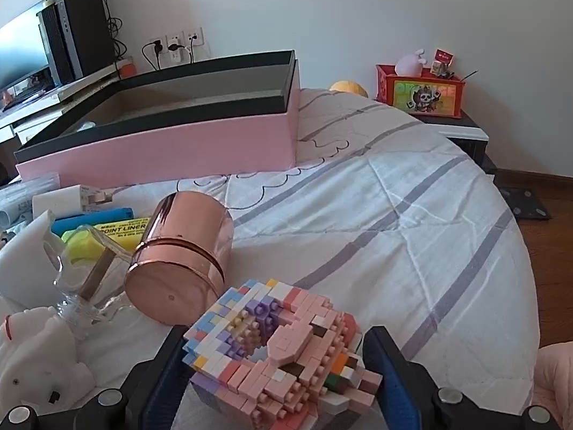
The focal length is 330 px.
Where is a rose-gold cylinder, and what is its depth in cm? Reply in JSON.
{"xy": [177, 270], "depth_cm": 13.1}
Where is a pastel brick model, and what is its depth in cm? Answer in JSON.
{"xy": [308, 374], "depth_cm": 8.7}
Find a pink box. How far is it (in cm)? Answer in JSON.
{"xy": [236, 144], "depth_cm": 23.7}
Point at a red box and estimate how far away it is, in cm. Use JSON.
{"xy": [422, 95], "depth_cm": 106.8}
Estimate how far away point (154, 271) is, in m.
0.132
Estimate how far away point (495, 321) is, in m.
0.127
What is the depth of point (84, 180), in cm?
26.6
